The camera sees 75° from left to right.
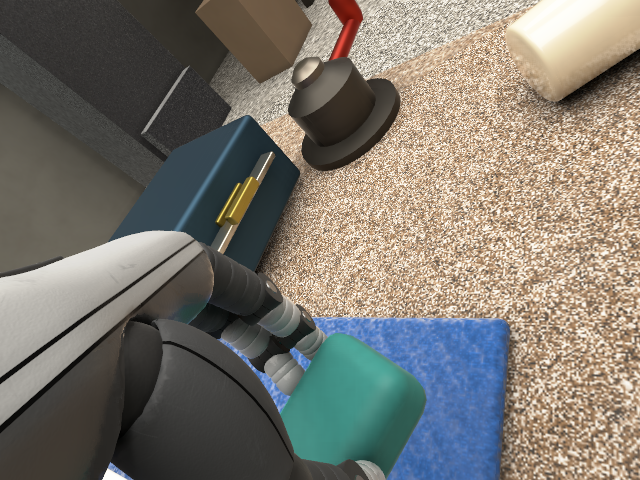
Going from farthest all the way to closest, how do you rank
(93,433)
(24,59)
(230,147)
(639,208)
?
(24,59) → (230,147) → (639,208) → (93,433)

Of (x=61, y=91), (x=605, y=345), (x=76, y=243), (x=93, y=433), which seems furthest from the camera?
(x=76, y=243)

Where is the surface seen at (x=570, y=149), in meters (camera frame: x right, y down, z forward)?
(0.199, -0.072, 0.334)

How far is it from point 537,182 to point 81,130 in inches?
86.64

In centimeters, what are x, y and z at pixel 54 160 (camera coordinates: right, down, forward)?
(-135.6, -40.6, 214.7)

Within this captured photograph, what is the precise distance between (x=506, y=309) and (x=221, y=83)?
2.784 m

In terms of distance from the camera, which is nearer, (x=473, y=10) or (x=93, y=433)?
(x=93, y=433)

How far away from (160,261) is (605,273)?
0.276 m

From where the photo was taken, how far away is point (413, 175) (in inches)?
17.01

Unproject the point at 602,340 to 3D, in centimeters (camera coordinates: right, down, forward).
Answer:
(16.7, 5.9, 24.9)

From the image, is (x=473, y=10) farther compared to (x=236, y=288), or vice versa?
(x=473, y=10)

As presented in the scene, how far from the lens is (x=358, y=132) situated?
50.9 cm

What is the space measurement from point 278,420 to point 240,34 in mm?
2220

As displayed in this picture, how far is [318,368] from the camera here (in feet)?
0.580

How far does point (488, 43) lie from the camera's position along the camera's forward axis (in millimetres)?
477

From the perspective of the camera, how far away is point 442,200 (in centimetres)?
38.8

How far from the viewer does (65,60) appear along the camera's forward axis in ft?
5.804

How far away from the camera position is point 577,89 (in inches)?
14.28

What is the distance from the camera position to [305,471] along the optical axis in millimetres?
100

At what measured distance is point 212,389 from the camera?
0.081m

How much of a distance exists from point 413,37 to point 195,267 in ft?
5.274

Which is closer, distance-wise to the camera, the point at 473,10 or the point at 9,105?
the point at 473,10

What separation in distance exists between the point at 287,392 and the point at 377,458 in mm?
50
